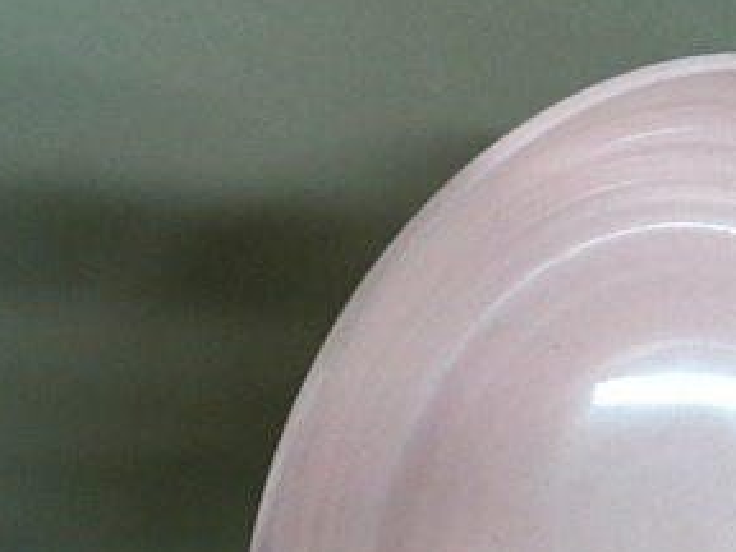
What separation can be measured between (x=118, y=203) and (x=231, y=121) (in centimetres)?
4.2

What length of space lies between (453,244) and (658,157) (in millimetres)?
48

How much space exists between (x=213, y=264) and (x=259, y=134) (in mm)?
42

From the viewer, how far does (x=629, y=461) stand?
0.690 feet

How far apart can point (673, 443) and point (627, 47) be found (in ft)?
0.524

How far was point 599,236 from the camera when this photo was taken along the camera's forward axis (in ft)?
0.657

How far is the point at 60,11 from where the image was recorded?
276 mm

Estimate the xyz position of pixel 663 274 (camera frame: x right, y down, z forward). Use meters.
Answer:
(0.060, 0.000, 0.207)

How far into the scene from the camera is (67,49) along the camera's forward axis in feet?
0.914

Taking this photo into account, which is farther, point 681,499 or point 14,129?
point 14,129

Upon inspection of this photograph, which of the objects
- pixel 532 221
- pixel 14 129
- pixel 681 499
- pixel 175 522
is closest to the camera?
pixel 532 221

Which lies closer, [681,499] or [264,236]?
[681,499]

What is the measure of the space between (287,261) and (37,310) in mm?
78

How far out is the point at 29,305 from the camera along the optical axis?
0.292 meters

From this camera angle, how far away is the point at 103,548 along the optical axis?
0.316 meters

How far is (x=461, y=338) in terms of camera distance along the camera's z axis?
7.58 inches

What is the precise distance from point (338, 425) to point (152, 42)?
0.154m

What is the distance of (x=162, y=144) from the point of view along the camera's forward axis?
29.2 cm

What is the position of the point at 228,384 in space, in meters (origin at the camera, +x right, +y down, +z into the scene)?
(-0.045, 0.035, 0.315)

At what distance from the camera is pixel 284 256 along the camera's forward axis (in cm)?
31.0

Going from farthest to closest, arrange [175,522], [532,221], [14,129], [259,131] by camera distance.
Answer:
[175,522] → [259,131] → [14,129] → [532,221]

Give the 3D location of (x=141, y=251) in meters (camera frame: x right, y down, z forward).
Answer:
(-0.069, -0.007, 0.298)

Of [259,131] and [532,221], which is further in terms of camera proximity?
[259,131]
